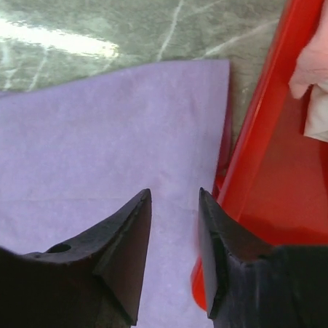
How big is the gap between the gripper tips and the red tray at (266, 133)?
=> ~62 millimetres
